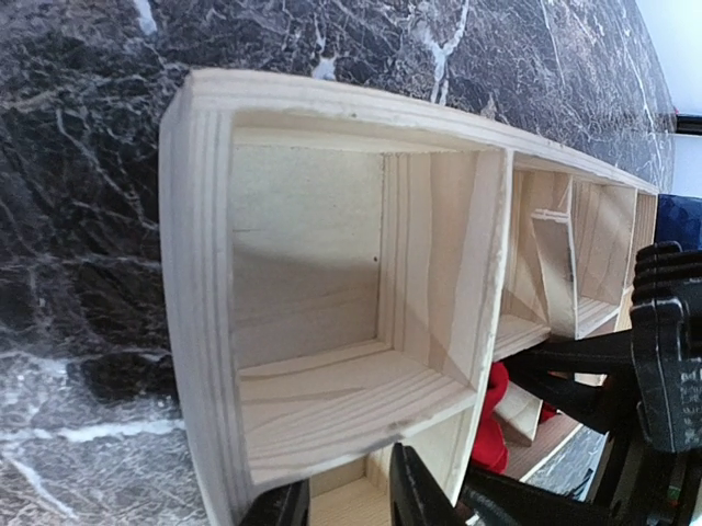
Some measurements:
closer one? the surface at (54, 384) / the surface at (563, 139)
The surface at (54, 384)
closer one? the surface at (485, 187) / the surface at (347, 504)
The surface at (485, 187)
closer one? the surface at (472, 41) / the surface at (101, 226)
The surface at (101, 226)
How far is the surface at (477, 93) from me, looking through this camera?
Roughly 15.6 centimeters
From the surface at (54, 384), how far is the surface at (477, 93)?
Roughly 20.2 centimeters
